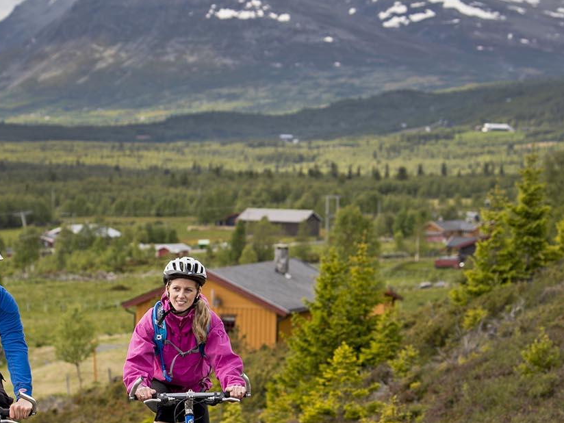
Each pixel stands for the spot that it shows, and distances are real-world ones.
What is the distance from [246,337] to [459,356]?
96.6ft

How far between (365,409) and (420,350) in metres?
6.46

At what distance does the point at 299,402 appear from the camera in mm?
26463

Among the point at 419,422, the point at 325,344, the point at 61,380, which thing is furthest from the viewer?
the point at 61,380

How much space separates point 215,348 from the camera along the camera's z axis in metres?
8.97

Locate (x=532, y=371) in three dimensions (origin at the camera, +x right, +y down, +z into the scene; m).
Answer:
(4.44, 2.85, 20.40)

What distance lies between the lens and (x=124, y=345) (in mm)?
73410

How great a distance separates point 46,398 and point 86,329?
494 cm

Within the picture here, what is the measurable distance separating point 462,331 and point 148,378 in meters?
20.5

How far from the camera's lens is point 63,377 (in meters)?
63.0

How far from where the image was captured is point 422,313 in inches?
1409

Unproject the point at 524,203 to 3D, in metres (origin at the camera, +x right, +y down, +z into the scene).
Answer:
(6.79, -0.20, 32.55)

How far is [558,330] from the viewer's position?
22833mm

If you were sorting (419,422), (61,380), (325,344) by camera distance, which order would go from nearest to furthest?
1. (419,422)
2. (325,344)
3. (61,380)

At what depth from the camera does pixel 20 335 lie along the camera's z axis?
8.13 meters

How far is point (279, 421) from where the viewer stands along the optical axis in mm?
27287

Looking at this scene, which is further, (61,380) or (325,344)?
(61,380)

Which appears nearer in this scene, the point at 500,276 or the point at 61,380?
the point at 500,276

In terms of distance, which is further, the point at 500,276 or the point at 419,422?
the point at 500,276

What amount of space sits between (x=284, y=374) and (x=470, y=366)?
233 inches

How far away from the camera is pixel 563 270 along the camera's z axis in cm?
2938

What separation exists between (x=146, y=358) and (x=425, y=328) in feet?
70.8

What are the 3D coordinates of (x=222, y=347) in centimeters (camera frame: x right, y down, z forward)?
(-48, 108, 896)
